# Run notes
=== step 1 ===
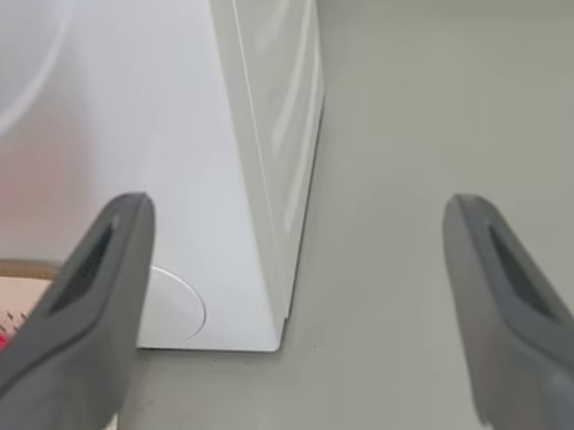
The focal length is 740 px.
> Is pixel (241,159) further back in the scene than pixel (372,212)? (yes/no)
No
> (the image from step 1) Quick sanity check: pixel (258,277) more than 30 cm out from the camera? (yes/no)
Yes
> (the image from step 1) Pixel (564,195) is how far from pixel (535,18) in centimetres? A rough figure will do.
39
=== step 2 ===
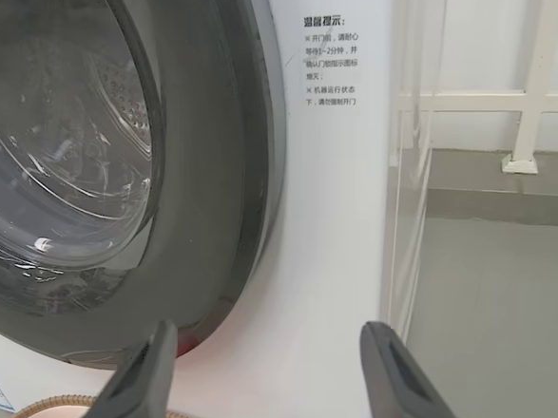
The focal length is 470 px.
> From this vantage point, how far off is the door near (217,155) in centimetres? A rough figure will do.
28
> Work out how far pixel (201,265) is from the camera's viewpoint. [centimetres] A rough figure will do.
33
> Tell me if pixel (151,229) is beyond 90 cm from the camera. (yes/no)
No
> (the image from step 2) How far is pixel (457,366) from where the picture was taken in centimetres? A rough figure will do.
68
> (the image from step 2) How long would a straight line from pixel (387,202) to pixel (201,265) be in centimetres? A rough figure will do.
13
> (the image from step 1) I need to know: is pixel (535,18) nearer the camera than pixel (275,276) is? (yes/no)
No
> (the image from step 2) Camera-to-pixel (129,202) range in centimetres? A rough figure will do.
39
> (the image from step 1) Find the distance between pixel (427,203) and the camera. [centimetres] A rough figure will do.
77
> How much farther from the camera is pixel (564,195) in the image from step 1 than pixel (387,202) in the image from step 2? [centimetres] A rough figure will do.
46
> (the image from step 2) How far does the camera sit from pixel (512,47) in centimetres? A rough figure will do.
105
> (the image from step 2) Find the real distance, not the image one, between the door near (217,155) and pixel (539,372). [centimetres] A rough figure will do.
61
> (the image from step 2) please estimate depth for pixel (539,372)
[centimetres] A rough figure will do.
66
